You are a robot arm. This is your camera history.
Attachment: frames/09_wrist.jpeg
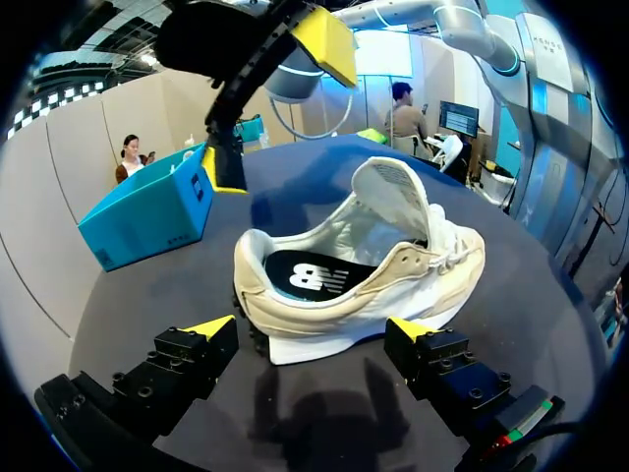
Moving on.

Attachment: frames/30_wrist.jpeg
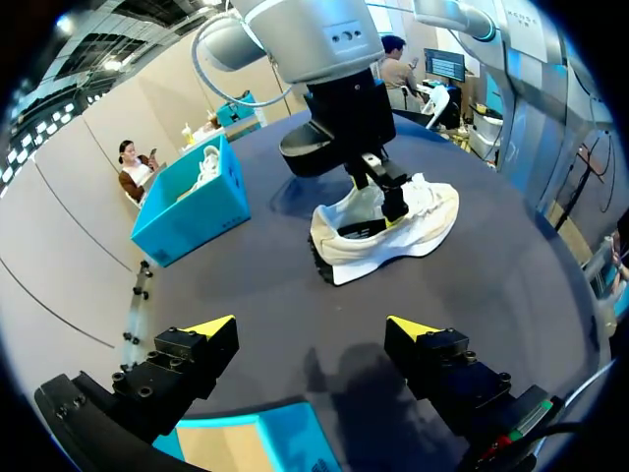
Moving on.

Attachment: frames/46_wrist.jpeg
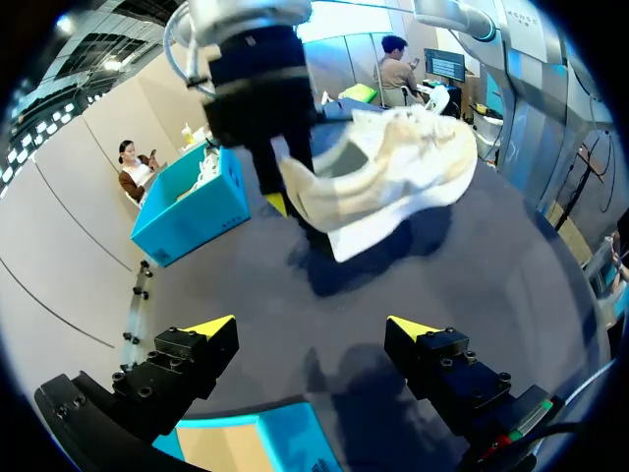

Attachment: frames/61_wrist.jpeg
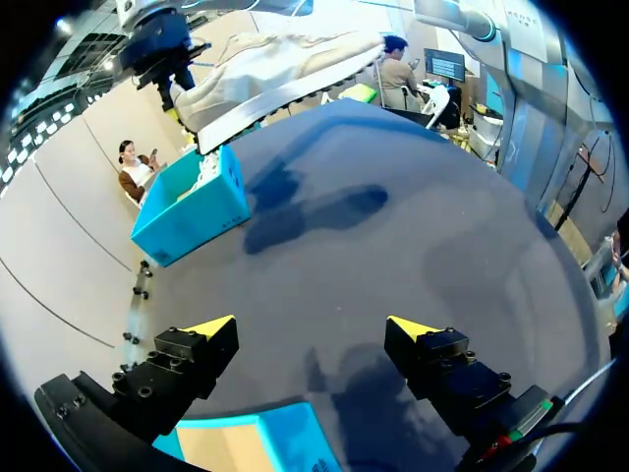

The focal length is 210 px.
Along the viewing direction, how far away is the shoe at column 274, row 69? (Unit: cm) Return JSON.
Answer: {"value_cm": 15.9}
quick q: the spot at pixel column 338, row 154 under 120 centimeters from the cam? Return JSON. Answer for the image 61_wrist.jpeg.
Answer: {"value": true}
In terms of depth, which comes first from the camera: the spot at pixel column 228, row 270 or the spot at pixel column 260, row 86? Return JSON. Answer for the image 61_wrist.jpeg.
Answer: {"value": "spot at pixel column 260, row 86"}
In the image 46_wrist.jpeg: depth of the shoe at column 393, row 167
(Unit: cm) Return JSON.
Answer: {"value_cm": 17.3}
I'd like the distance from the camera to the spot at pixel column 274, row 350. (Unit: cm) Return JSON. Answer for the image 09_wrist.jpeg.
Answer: {"value_cm": 16.4}
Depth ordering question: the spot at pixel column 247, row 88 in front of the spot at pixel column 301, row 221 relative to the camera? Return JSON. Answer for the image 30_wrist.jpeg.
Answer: {"value": false}
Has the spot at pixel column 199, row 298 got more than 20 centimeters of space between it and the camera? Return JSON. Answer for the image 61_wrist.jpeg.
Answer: {"value": true}
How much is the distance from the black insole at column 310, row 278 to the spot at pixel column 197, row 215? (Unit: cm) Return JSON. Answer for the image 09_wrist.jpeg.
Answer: {"value_cm": 30.5}
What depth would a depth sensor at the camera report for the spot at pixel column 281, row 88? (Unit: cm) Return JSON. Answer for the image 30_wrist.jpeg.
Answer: {"value_cm": 181.8}
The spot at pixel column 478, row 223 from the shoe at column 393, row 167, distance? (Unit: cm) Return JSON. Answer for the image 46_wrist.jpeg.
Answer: {"value_cm": 29.4}
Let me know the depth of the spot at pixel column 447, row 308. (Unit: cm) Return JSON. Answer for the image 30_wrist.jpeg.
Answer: {"value_cm": 25.4}
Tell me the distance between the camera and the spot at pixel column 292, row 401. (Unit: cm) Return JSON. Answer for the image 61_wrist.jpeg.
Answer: {"value_cm": 23.2}
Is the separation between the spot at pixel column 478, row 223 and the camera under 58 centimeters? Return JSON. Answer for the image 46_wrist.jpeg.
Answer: {"value": true}
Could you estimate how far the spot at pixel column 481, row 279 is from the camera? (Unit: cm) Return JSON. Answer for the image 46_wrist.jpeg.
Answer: {"value_cm": 25.8}
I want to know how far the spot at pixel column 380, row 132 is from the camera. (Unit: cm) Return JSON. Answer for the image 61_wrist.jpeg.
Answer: {"value_cm": 60.1}
